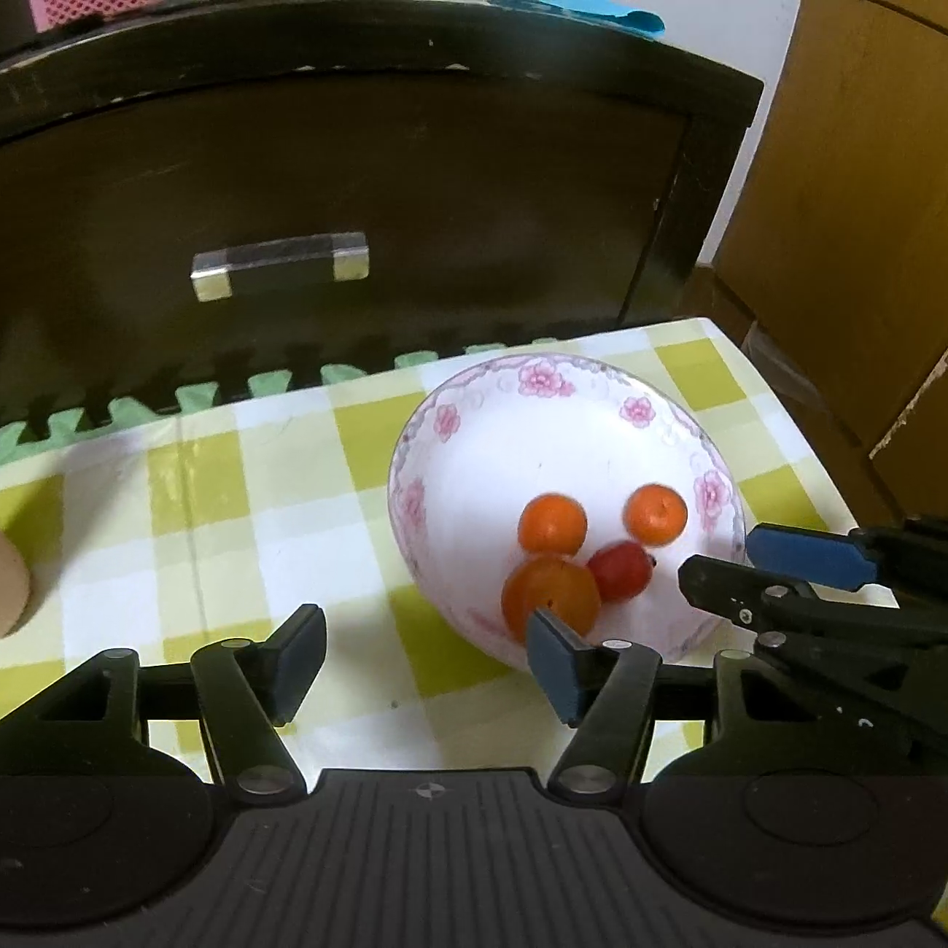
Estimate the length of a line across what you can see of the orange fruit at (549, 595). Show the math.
Real size ≈ 4.0 cm
Endpoints: (501, 602), (597, 590)
Apparent size = √((597 - 501)² + (602 - 590)²) = 97 px
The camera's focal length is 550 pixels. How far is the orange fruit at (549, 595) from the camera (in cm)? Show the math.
Distance = focal length · real size / apparent size = 550 · 4.0 / 97 = 22.7 cm
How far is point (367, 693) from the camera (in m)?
0.228
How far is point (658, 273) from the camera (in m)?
0.324
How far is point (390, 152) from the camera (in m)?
0.226
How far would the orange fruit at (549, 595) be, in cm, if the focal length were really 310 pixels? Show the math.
Distance = focal length · real size / apparent size = 310 · 4.0 / 97 = 12.8 cm
